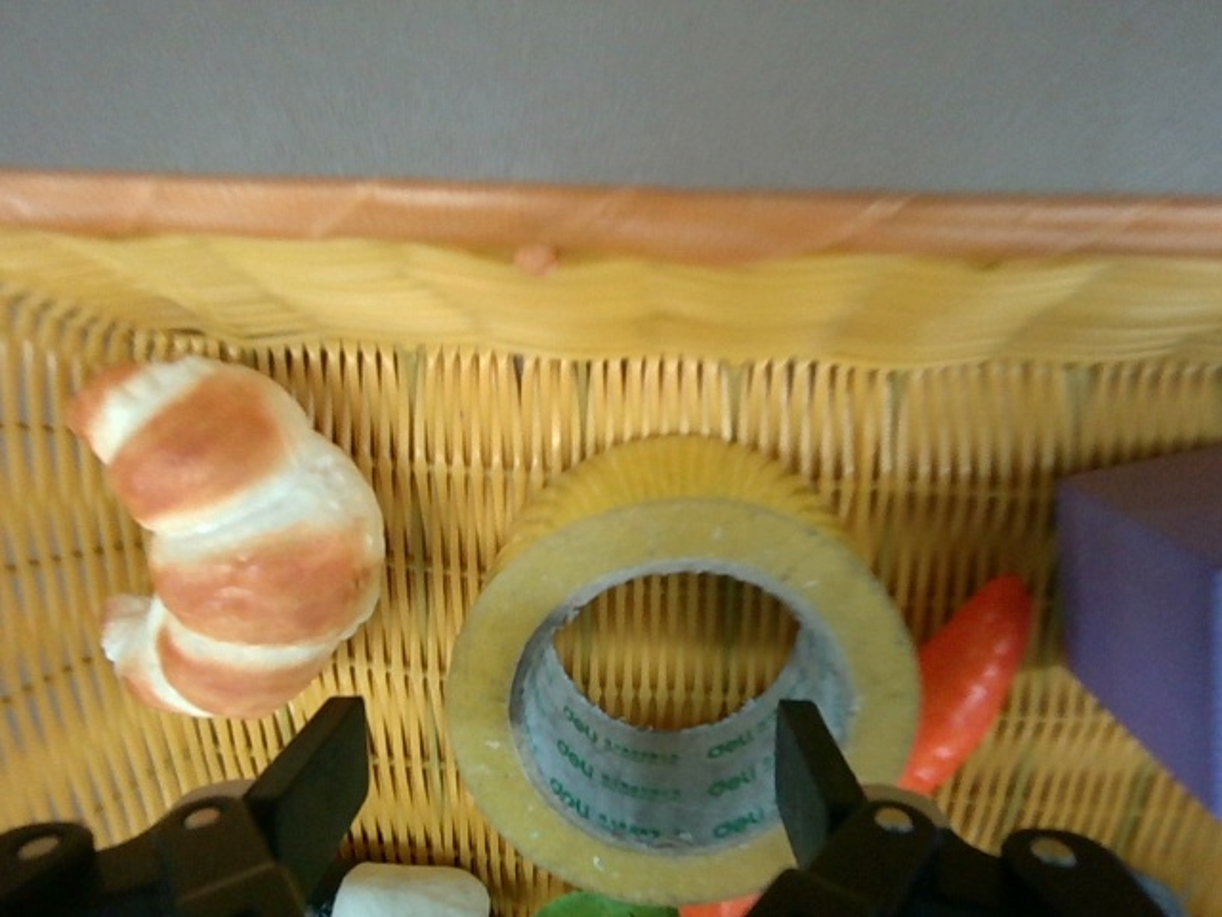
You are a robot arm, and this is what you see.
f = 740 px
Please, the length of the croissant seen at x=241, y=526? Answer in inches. I make the croissant seen at x=241, y=526 about 3.7 inches.
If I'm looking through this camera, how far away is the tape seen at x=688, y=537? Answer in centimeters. Around 15.9 centimeters.
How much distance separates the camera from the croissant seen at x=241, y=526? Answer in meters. 0.166 meters.
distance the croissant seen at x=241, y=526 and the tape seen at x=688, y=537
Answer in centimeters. 10.0 centimeters or so.
